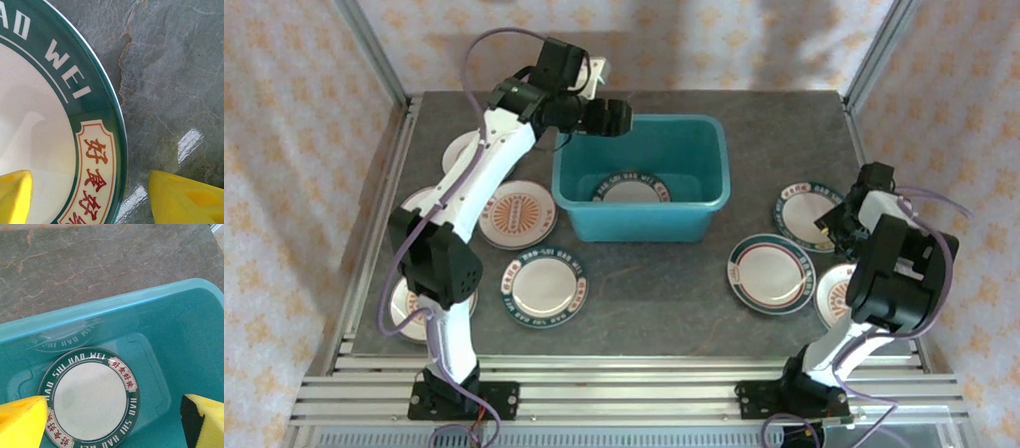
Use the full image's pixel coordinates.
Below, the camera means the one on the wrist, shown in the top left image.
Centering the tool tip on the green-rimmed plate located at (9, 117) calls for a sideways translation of 47 millimeters left.
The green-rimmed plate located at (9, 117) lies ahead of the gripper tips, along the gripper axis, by 24 millimeters.
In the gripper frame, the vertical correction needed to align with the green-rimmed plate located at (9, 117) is 23 millimeters up.
